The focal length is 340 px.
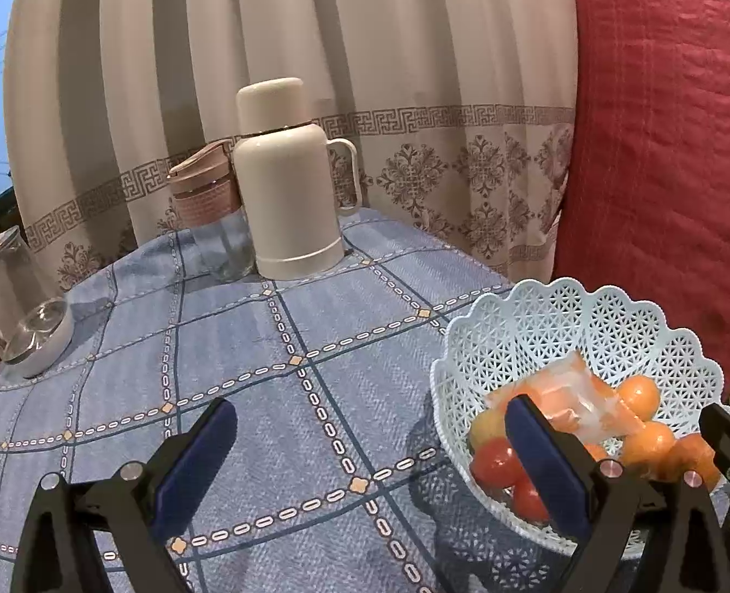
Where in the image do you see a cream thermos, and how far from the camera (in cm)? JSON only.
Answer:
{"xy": [290, 183], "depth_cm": 36.0}

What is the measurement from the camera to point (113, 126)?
1.184ft

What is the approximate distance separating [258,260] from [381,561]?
37.0 cm

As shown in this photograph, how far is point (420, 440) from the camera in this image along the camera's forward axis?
203 millimetres

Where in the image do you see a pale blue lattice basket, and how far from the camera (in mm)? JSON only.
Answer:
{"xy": [555, 314], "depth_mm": 241}

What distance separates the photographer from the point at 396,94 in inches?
21.42

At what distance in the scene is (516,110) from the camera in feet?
2.232

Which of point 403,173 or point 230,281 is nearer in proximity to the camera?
point 230,281

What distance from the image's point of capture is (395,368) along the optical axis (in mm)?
262

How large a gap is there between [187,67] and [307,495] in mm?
633

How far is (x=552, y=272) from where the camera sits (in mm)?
995

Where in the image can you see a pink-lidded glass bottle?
[211,211]

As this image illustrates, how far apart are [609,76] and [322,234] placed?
986 mm

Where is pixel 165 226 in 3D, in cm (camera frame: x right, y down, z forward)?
(-32.2, -11.4, 46.5)

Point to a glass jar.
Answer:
(44, 333)

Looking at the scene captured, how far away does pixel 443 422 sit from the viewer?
0.514ft

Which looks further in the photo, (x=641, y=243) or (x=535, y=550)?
(x=641, y=243)

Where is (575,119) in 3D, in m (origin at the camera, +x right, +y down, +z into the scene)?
(0.662, -0.564, 0.801)

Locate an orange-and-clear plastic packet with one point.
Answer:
(576, 396)

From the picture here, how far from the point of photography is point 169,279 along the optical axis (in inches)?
17.74

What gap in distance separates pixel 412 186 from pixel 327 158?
0.906 ft
